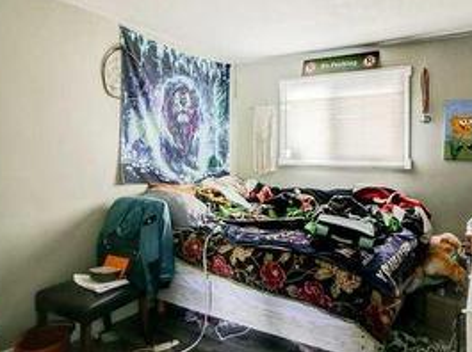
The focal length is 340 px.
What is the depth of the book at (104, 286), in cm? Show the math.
Endpoints: (72, 276), (129, 283)
True size ≈ 36.1 cm
Apparent size = √((129 − 72)² + (283 − 276)²) = 57 px
Depth = focal length × true size / apparent size = 340 × 36.1 / 57 = 215.3 cm
